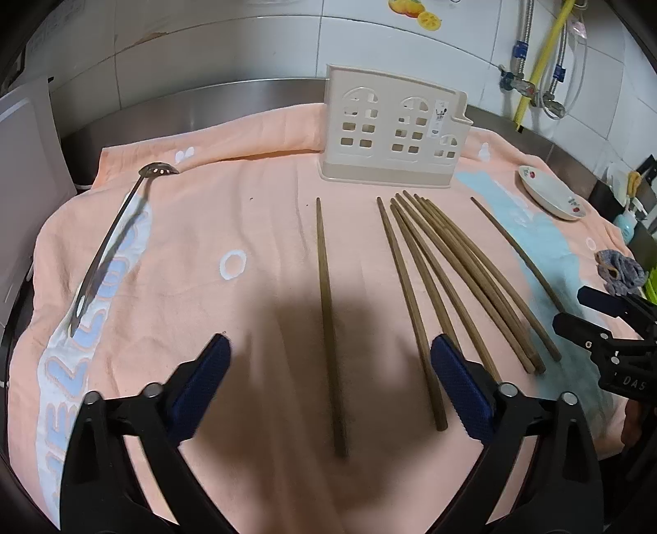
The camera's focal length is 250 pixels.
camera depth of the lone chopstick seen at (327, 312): 17.6 centimetres
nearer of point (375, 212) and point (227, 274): point (227, 274)
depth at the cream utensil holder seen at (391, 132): 25.7 centimetres
